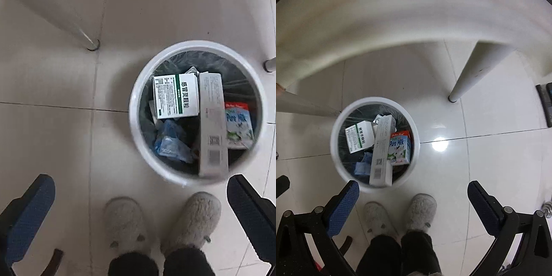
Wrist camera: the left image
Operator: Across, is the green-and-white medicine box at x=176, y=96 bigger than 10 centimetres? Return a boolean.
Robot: false
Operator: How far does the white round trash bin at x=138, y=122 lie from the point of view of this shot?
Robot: 343 millimetres
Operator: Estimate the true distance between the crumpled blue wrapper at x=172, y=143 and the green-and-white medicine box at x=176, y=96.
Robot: 85 millimetres
